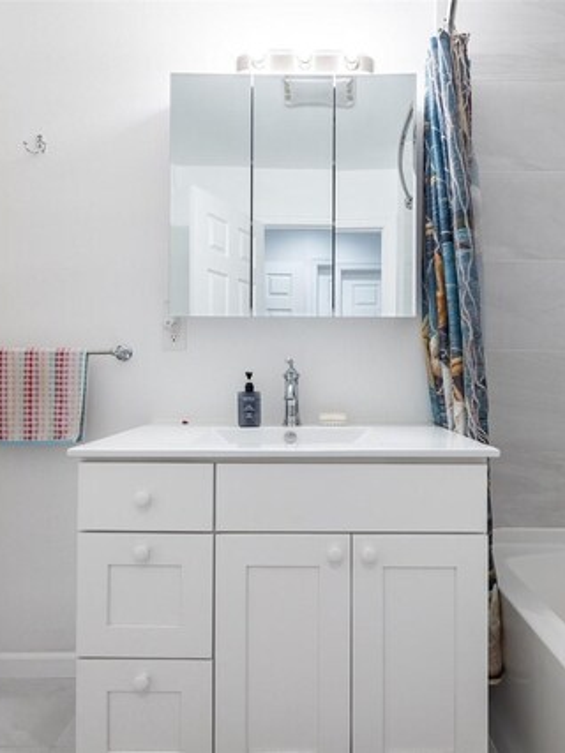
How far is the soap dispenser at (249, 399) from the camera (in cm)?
171.5
